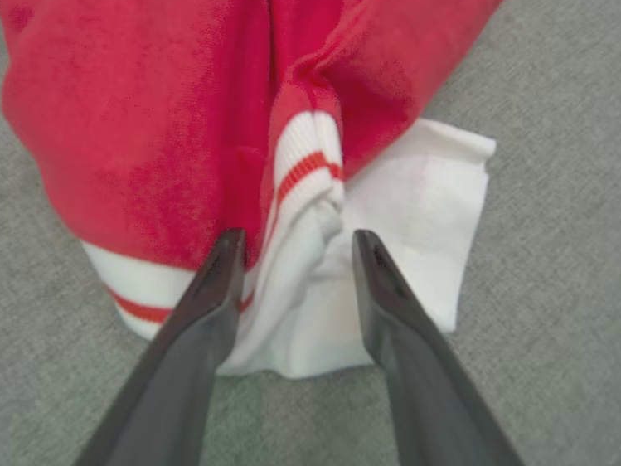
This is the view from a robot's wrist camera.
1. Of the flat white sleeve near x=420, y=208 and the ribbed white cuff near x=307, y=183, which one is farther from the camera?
the flat white sleeve
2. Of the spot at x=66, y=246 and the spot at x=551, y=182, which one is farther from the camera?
the spot at x=551, y=182
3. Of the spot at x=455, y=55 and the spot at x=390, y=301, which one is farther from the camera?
the spot at x=455, y=55
